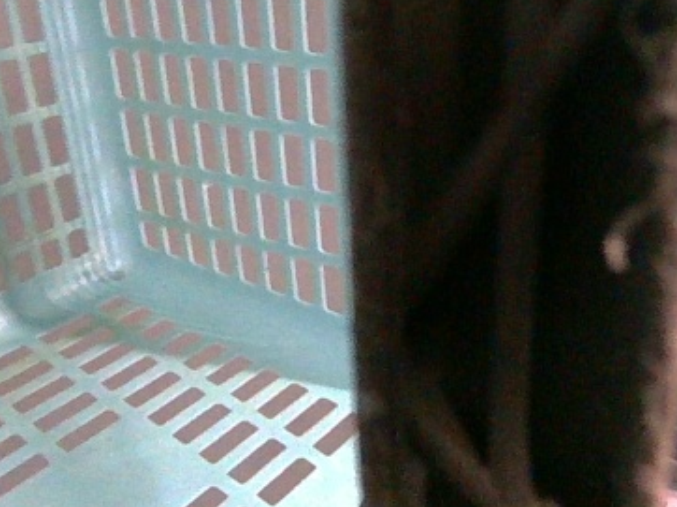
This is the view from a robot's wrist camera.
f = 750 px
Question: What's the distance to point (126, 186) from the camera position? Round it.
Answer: Approx. 35cm.

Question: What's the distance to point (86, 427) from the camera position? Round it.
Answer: Approx. 29cm.

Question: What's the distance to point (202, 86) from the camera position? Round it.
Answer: Approx. 31cm.

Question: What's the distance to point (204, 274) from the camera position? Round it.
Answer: Approx. 35cm.

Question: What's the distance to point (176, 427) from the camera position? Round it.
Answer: Approx. 29cm.

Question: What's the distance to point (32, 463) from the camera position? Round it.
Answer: Approx. 28cm.

